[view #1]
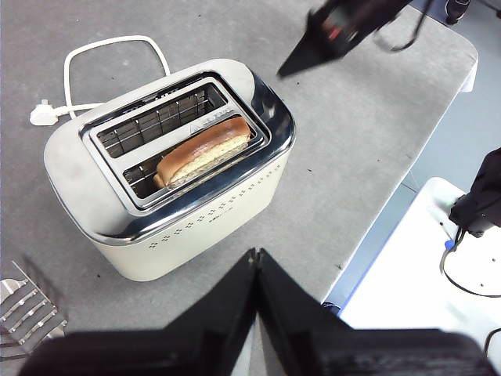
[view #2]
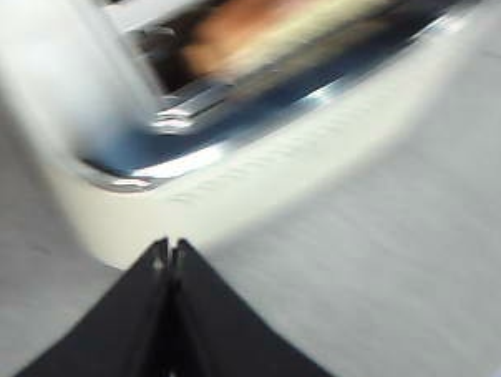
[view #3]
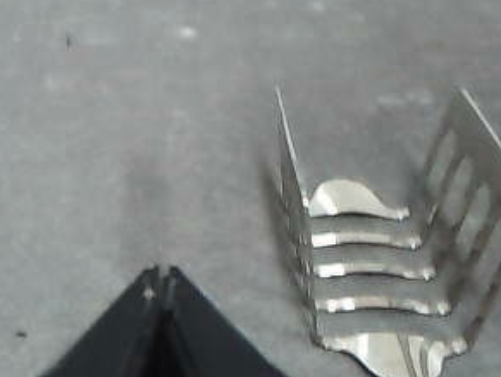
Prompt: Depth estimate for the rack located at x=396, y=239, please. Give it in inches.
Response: It's 13.4 inches away.

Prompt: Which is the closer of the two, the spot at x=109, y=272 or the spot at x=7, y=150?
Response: The spot at x=109, y=272 is nearer.

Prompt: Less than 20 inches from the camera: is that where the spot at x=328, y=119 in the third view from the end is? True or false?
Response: false

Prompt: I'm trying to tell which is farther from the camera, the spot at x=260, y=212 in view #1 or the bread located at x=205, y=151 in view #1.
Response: The spot at x=260, y=212 in view #1 is further away.

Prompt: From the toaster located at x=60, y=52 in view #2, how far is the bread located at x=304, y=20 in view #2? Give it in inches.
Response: That's roughly 4.1 inches.

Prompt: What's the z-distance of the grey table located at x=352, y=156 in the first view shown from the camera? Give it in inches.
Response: 23.8 inches from the camera.

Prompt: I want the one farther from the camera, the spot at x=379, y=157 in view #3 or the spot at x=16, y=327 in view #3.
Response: The spot at x=379, y=157 in view #3 lies farther out.

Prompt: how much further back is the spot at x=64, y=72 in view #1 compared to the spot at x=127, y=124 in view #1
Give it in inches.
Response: Close to 9.1 inches.

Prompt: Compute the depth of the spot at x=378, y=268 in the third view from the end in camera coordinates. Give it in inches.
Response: Estimated at 21.0 inches.

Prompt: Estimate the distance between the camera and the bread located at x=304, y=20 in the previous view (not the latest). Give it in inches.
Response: The depth is 12.4 inches.

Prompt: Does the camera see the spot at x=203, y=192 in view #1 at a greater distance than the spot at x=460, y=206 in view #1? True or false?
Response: false

